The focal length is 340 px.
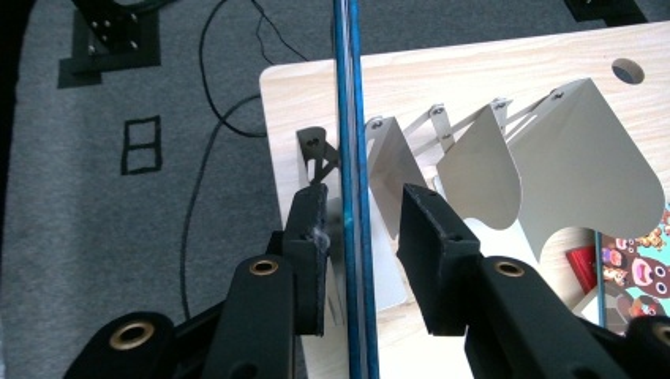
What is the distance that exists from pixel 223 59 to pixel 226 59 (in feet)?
0.037

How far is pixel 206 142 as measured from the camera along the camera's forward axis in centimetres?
112.4

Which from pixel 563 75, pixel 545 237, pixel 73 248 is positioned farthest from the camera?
pixel 73 248

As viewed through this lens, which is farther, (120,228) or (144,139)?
(144,139)

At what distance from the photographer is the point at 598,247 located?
1.242 ft

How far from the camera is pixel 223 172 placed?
3.580 ft

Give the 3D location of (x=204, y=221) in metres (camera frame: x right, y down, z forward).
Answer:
(-0.394, 0.097, 1.033)

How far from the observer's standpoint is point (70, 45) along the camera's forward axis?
1226 mm

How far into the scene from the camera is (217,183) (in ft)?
3.533

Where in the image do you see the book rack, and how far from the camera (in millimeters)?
(553,149), 341 millimeters

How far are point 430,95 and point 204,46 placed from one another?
107.9cm

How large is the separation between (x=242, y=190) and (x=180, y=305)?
37.1 centimetres

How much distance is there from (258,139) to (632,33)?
948mm

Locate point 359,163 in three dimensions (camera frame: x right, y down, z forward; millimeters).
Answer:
(7, -7, 92)

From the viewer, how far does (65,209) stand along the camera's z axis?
101.9cm

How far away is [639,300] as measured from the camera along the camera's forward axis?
1.179ft

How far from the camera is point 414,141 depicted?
42.1 cm

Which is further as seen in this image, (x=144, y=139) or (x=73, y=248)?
(x=144, y=139)
